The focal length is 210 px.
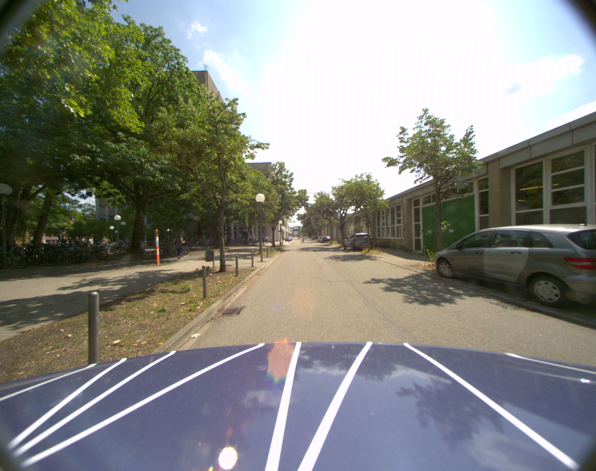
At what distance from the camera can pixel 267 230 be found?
6078 centimetres

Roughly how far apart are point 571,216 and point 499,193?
2303 millimetres

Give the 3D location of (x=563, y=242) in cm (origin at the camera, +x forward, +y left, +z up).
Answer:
(401, -506, -10)

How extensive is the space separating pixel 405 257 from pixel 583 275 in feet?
38.2

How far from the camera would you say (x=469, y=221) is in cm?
1116

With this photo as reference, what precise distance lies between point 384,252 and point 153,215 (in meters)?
34.5

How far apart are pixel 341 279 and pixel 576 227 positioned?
25.8ft

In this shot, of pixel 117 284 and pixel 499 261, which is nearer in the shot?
pixel 499 261

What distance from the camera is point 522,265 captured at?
4.48 metres

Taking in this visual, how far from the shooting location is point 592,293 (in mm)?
3502

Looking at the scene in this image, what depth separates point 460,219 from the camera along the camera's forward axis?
11727 millimetres

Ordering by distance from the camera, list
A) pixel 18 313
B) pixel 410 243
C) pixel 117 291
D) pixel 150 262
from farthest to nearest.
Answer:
pixel 410 243 → pixel 150 262 → pixel 117 291 → pixel 18 313

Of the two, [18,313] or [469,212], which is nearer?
[18,313]

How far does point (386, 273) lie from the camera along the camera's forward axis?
8848 millimetres

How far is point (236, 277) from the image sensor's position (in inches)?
310

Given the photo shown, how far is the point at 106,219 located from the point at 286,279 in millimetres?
68765

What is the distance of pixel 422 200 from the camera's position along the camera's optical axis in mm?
15278

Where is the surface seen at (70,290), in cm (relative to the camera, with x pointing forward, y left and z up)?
(624, 681, -155)

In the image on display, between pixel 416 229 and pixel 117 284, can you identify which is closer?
pixel 117 284

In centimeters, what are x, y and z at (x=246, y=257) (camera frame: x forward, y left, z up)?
(1559, 391, -148)

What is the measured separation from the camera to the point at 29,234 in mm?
26167

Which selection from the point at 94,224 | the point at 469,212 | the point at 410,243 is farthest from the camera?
the point at 94,224

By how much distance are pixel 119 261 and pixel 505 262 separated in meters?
18.8
